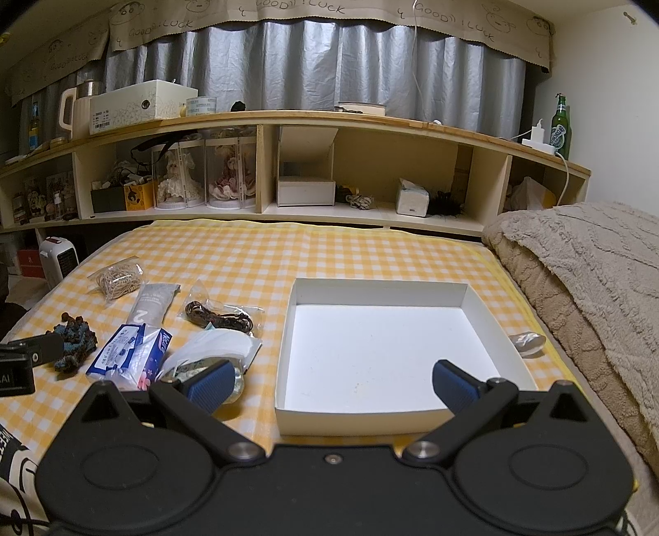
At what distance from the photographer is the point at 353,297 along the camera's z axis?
53.3cm

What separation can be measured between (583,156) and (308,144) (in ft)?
3.151

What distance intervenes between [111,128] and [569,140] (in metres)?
1.517

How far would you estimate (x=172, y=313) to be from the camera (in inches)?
18.65

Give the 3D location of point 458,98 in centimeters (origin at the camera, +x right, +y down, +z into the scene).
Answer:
(44.9, -69.4, 91.5)

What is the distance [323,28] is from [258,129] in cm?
52.8

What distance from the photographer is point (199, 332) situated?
450 millimetres

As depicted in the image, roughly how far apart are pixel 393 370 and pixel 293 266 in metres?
0.326

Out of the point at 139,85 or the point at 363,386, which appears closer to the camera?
the point at 363,386

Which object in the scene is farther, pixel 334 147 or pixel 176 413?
pixel 334 147

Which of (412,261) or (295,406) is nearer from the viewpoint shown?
(295,406)

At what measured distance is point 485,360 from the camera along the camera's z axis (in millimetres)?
429

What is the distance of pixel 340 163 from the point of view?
974 mm

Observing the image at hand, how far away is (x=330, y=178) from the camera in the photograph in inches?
36.42

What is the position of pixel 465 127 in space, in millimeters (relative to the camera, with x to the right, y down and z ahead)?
(474, -584, 952)

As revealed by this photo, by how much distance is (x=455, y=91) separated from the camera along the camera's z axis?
0.899 m

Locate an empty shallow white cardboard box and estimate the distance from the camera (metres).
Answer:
(412, 289), 0.534 metres

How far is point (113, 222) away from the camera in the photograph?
0.821m
